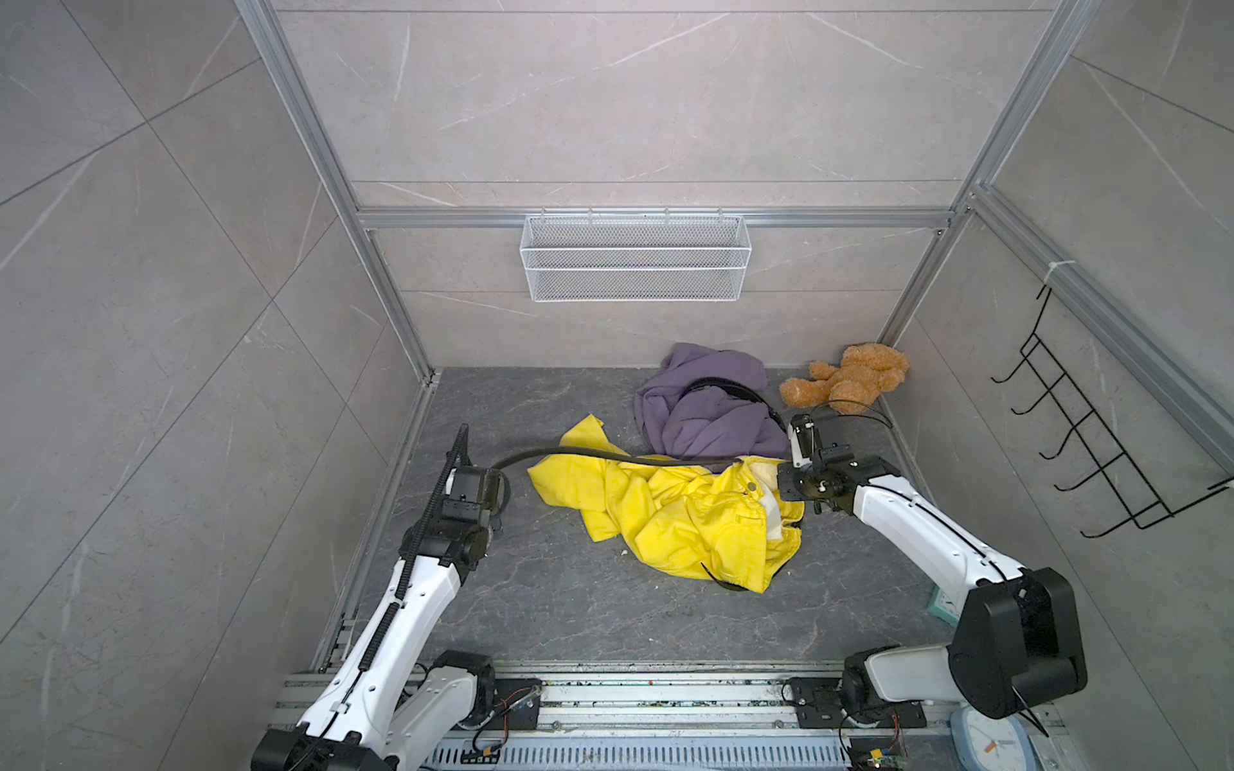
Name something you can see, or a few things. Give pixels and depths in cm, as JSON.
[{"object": "brown teddy bear", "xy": [865, 372], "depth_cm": 110.9}, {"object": "black wire hook rack", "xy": [1040, 365], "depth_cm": 78.6}]
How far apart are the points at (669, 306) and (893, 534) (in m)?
0.72
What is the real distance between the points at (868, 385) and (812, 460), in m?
0.48
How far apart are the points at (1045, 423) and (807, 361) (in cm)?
53.1
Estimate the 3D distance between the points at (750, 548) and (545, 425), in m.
0.55
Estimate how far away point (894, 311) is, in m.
1.13
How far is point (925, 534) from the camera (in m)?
0.51
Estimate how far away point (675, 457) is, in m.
0.97
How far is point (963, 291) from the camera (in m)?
0.96
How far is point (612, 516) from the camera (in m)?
0.92
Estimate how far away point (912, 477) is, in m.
1.08
